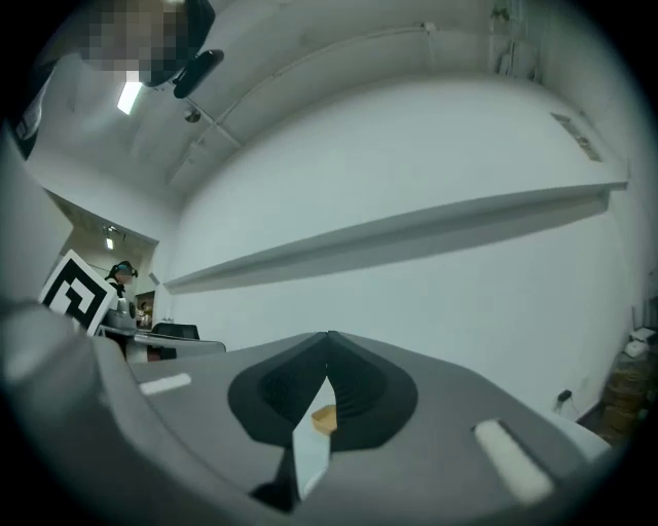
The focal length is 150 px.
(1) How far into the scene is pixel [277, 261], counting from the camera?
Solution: Close to 100.4 centimeters.
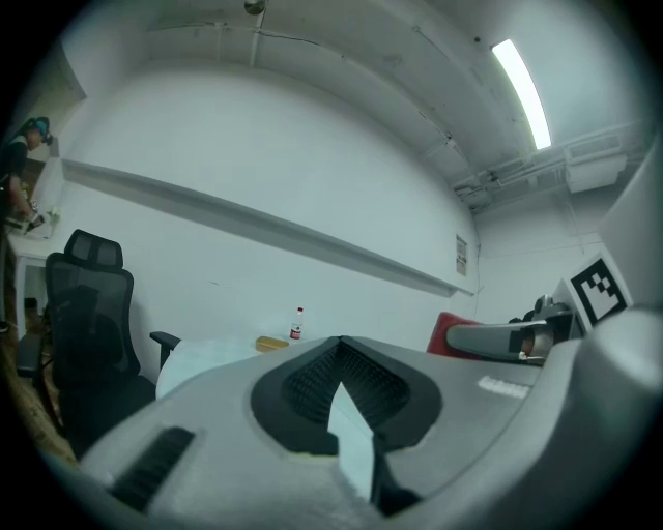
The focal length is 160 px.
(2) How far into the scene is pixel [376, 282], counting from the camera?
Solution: Close to 140.5 centimeters.
